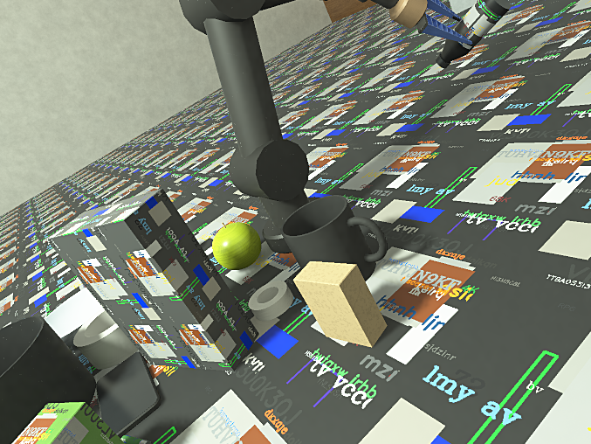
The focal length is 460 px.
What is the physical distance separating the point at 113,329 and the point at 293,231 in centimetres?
30.2

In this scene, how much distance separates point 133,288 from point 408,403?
1.044 feet

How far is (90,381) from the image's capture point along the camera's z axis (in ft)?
2.076

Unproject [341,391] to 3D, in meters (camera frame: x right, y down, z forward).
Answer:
(0.043, 0.158, 0.420)

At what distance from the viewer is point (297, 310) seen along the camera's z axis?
1.865ft

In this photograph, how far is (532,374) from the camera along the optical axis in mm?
345

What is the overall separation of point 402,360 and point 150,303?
0.282 meters

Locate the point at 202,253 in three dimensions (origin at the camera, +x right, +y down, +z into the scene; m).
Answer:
(-0.103, 0.035, 0.511)

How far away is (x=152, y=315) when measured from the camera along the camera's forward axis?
0.532 metres

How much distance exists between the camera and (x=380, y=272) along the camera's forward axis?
55.6 cm

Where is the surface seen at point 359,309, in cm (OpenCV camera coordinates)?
(6.1, 8.5, 43.8)

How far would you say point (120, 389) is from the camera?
1.931ft

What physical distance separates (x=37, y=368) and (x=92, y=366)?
14.8 cm

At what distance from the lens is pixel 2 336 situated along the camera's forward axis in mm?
673

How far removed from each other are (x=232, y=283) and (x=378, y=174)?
0.322 meters

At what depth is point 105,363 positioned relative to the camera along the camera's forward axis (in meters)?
0.665

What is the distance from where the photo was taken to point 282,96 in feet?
6.850
